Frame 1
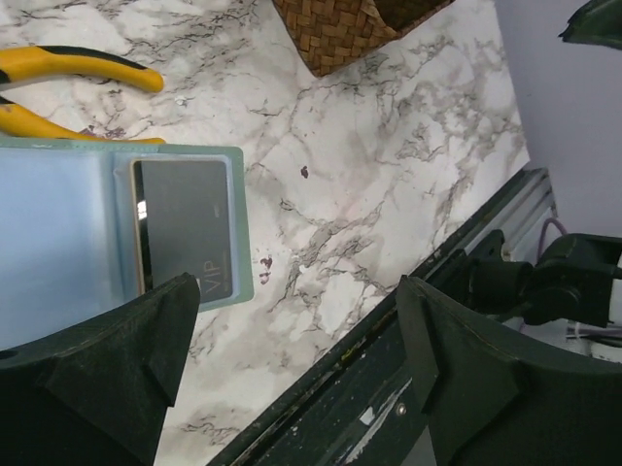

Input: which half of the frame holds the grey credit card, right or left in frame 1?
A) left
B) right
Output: A
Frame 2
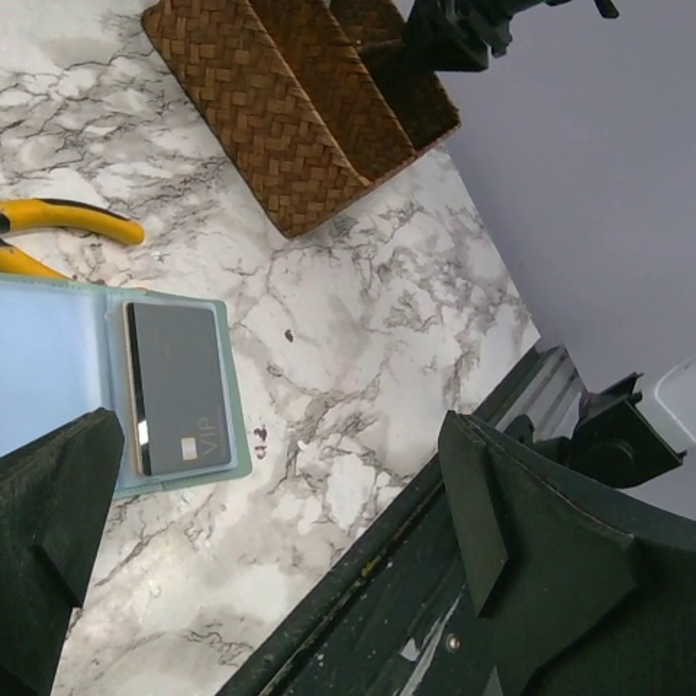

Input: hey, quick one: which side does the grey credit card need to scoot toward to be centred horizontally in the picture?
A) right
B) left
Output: A
